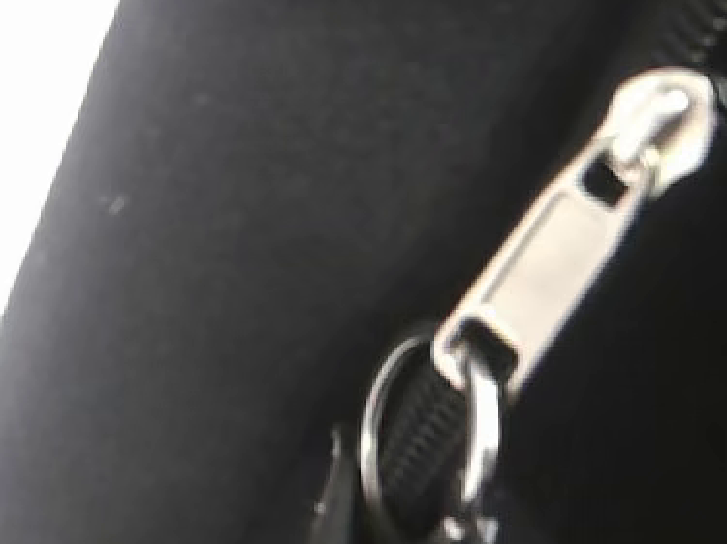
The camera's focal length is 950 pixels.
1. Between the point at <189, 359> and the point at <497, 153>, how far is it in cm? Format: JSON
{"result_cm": 4.4}
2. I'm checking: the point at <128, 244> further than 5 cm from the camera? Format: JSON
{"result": true}
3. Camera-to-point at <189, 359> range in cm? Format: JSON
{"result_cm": 11.5}
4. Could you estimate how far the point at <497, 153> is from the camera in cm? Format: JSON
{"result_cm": 10.5}
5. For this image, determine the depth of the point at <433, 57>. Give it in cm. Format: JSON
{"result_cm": 10.4}
